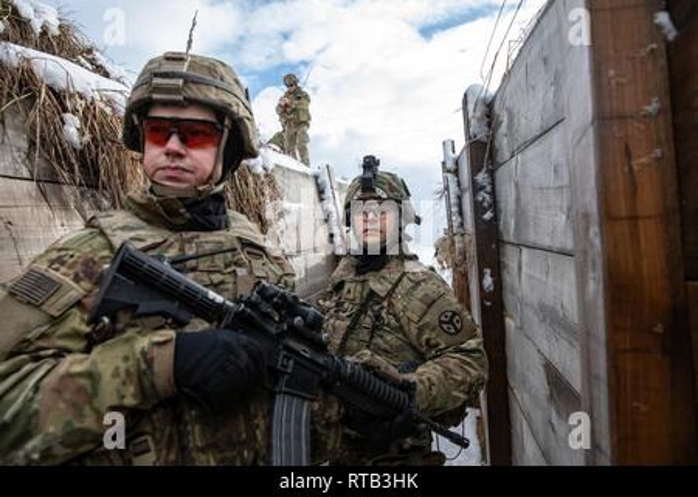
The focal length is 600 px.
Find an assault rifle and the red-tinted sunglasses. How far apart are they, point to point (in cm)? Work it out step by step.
Assault rifle: at (275, 339), depth ~ 104.3 cm
Red-tinted sunglasses: at (183, 132), depth ~ 112.1 cm
Gap across the image ~ 41.7 cm
Depth gap = 112.1 - 104.3 = 7.8 cm
Straight-line distance = sqrt(gap across the image**2 + depth gap**2) = sqrt(41.7**2 + 7.8**2) = 42.4 cm
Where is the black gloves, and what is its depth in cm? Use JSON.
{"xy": [217, 368], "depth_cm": 90.8}
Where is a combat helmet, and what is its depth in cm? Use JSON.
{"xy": [199, 90], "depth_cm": 113.1}
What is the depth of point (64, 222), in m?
1.395
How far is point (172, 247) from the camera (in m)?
1.075
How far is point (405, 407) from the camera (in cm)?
120.6
